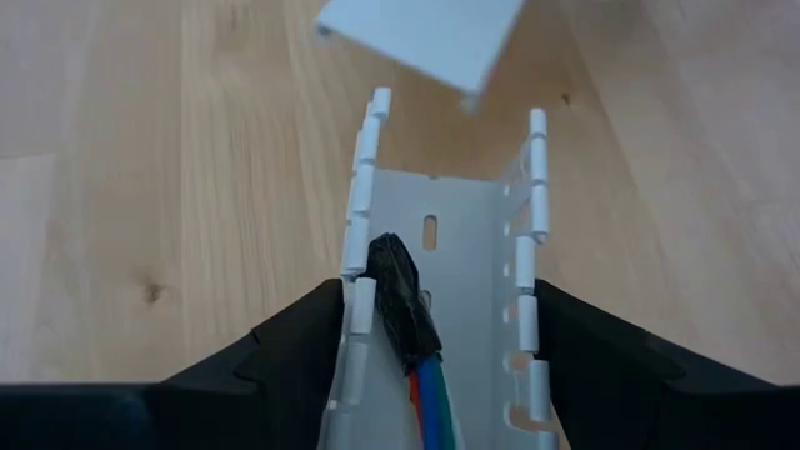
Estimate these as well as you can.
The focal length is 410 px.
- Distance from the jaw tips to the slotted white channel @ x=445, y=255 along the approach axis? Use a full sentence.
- The forward offset of the slotted white channel @ x=445, y=255 from the gripper's fingertips along the gripper's axis is 0.02 meters.
